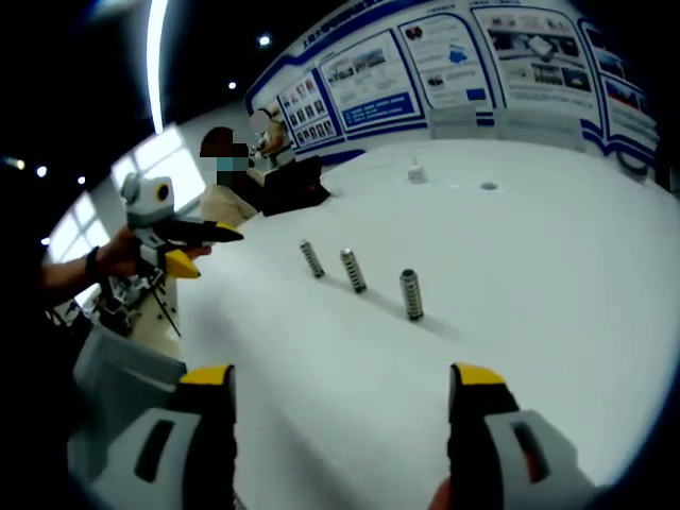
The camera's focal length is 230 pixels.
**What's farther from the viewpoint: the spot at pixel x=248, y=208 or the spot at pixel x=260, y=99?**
The spot at pixel x=260, y=99, by depth.

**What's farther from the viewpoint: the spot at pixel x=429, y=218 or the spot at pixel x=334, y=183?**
The spot at pixel x=334, y=183, by depth.

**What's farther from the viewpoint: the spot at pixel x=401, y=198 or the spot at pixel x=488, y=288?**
The spot at pixel x=401, y=198, by depth.

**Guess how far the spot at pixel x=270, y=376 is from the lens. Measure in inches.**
That's 8.0 inches.

